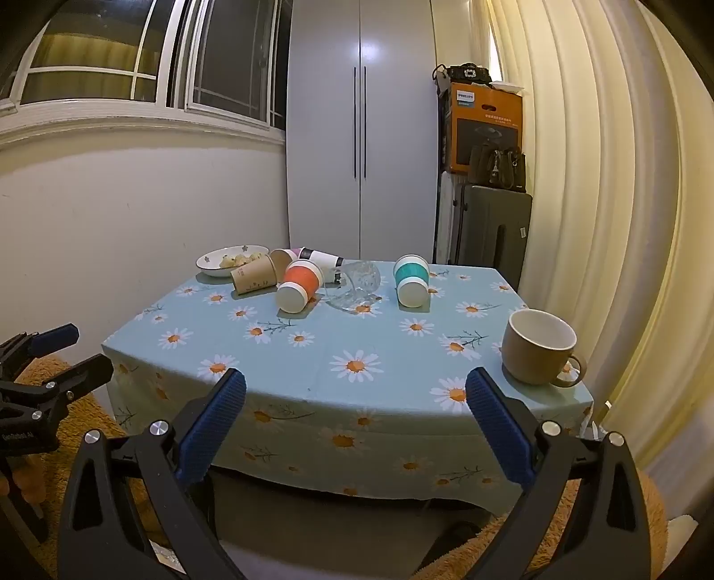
Operator: The brown mug is fixed. To meet it, should the brown paper cup at pixel (256, 275) go farther from the camera or closer to the camera? Select one of those two.
1. farther
2. closer
Robot: 2
Operator: Does the brown paper cup at pixel (256, 275) come in narrower than 3cm?
1. Yes
2. No
Robot: 2
Operator: Is the orange-banded cup at pixel (303, 279) thinner than 4.4cm in width?
1. No
2. Yes
Robot: 1
Operator: compared to the brown mug, is the orange-banded cup at pixel (303, 279) closer to or farther from the camera?
1. closer
2. farther
Robot: 2
Operator: Toward which side of the frame must the orange-banded cup at pixel (303, 279) be moved to get to the brown mug? Select left or right.
1. left
2. right
Robot: 2
